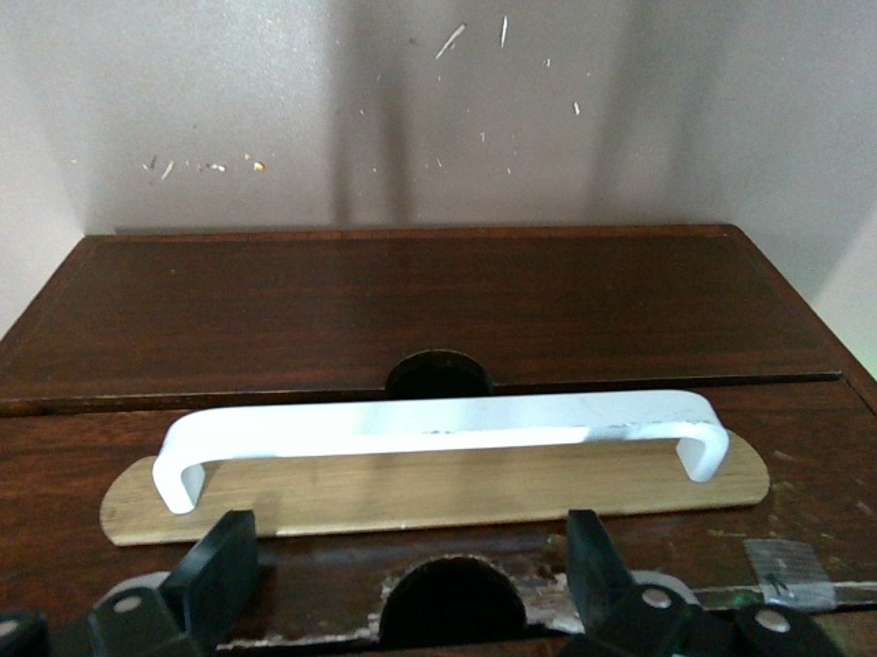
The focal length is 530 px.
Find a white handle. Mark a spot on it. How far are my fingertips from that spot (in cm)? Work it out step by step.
Where the fingertips would meet: pixel (409, 535), depth: about 16.4 cm
White handle: pixel (530, 420), depth: about 14.2 cm
Ahead = object depth - fingertip depth = 14.2 - 16.4 = -2.2 cm
Right of the fingertips: about 3.4 cm
Down from the fingertips: about -3.9 cm
Total distance = sqrt(ahead^2 + right^2 + down^2) = sqrt((-2.2)^2 + 3.4^2 + (-3.9)^2) = 5.6 cm
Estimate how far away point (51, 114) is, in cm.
22.6
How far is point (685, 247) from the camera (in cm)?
26.9
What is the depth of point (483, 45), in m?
0.219
